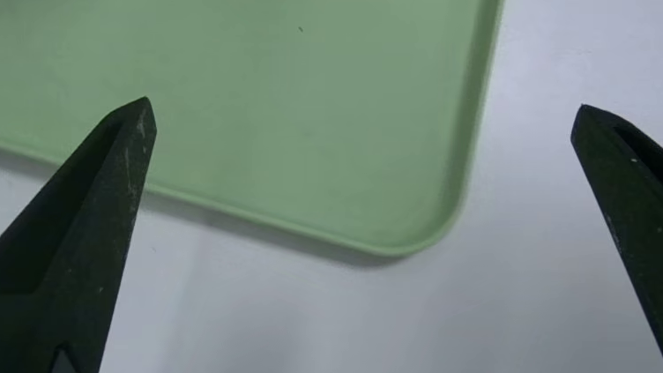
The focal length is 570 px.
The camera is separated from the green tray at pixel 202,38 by 24.4 centimeters.
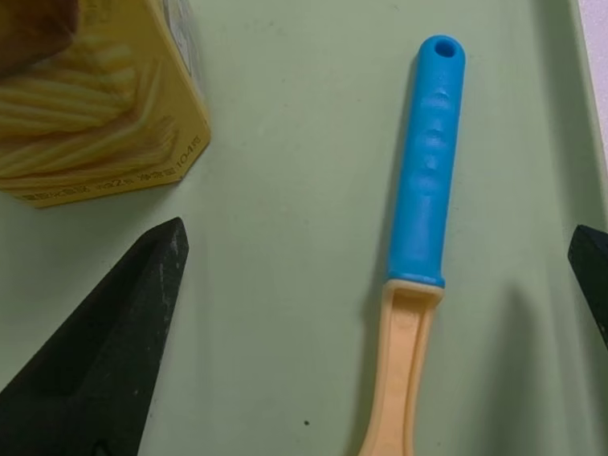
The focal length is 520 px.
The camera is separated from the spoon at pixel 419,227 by 13.0 centimeters.
